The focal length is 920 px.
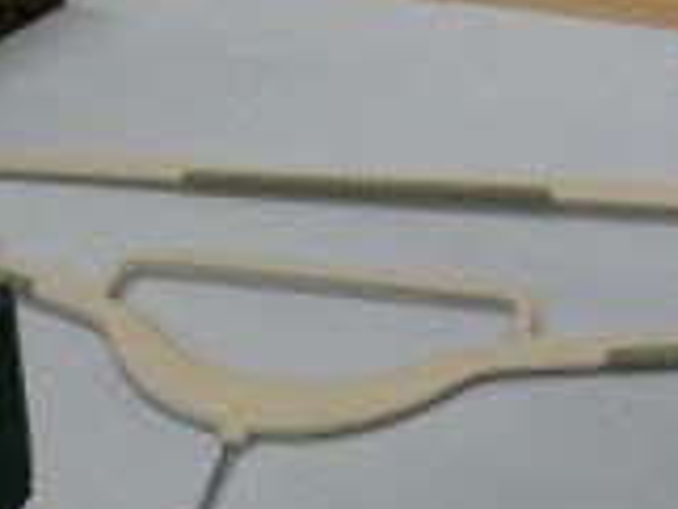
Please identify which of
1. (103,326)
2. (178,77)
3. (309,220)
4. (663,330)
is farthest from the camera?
(178,77)

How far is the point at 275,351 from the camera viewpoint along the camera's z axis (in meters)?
0.295

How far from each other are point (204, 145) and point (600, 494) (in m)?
0.240

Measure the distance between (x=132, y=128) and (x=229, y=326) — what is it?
0.157 meters

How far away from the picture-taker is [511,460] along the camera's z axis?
24.6cm

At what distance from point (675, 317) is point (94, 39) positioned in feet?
1.201

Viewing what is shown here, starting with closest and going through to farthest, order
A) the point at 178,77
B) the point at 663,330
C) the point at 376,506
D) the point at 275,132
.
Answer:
the point at 376,506
the point at 663,330
the point at 275,132
the point at 178,77

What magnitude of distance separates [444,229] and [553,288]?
5.0 centimetres

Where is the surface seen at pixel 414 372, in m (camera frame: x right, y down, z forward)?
(0.023, 0.035, 0.273)

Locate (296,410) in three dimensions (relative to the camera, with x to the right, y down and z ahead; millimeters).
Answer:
(-12, 46, 269)

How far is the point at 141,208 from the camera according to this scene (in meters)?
0.373

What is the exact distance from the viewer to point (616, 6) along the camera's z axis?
488mm

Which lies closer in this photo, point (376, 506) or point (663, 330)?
point (376, 506)

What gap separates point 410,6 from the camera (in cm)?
48.3

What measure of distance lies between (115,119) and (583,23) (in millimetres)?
227

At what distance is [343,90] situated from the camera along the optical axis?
1.390ft

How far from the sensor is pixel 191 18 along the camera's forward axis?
51.7 cm

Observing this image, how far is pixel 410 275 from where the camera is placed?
1.016ft

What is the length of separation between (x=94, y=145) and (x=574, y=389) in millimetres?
256

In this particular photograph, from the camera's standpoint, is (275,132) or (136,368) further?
(275,132)

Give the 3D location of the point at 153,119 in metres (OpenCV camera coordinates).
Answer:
(-0.086, -0.063, 0.429)

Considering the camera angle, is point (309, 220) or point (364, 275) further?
point (309, 220)

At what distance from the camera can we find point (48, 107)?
0.456 metres
